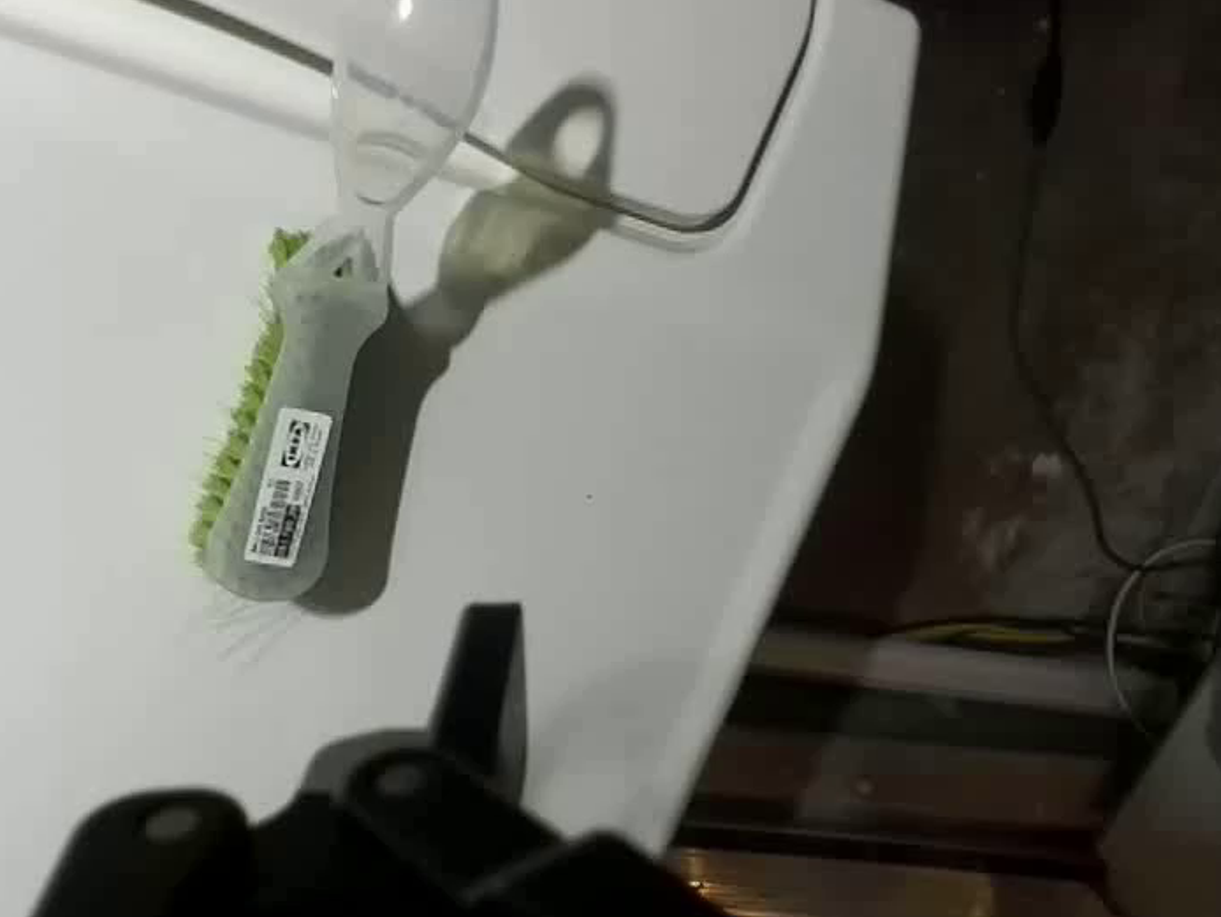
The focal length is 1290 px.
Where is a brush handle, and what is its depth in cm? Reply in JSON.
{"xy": [261, 551], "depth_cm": 48.9}
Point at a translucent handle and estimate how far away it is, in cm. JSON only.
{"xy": [424, 9], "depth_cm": 47.0}
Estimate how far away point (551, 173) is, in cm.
49.0
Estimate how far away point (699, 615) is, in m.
0.579
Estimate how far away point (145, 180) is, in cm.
44.5
